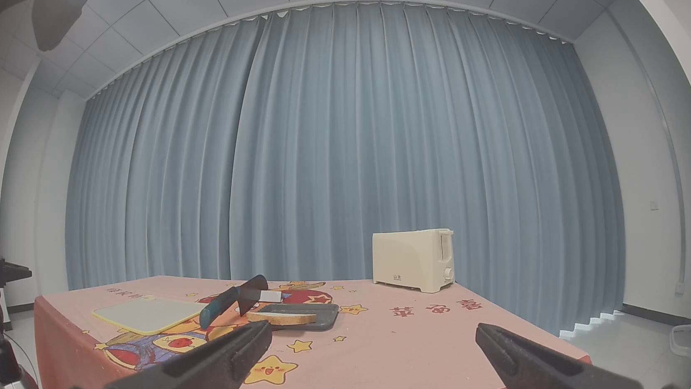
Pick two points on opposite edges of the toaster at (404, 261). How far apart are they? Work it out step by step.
True size ≈ 23.4 cm
Endpoints: (373, 262), (453, 260)
Apparent size = √((453 − 373)² + (262 − 260)²) = 80 px
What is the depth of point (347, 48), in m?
1.329
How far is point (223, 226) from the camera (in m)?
1.171
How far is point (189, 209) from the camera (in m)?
1.190
